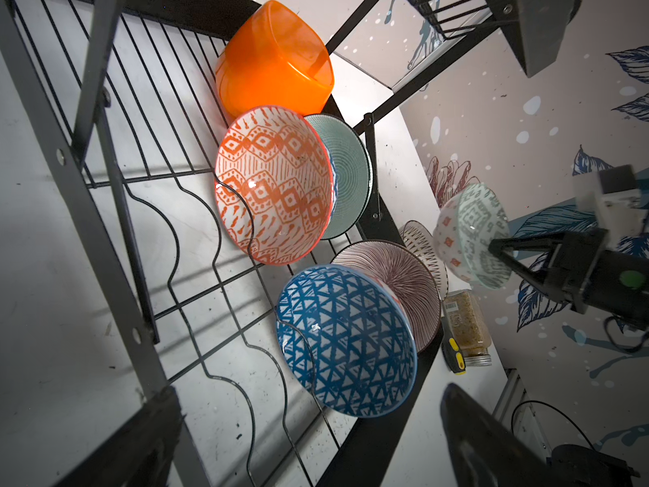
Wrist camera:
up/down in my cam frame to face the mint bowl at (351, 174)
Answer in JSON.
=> {"estimate": "up"}
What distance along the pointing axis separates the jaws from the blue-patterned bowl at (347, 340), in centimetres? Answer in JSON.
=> {"estimate_cm": 11.2}
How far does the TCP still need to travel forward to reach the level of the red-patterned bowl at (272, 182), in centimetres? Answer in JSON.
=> {"estimate_cm": 20.1}
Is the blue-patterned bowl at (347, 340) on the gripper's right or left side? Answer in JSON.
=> {"estimate": "right"}
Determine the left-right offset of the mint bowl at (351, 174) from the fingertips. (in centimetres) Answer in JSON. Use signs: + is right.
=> {"right_cm": 4.1}
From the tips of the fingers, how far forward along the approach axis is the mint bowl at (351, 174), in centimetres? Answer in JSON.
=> {"estimate_cm": 18.8}
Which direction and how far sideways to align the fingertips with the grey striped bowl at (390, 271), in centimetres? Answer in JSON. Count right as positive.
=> {"right_cm": 8.3}
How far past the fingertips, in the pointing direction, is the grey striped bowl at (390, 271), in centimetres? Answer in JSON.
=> {"estimate_cm": 16.8}
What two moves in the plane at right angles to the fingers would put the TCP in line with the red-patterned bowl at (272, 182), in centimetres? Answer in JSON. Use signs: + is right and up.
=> {"right_cm": -3.2, "up_cm": 1.3}
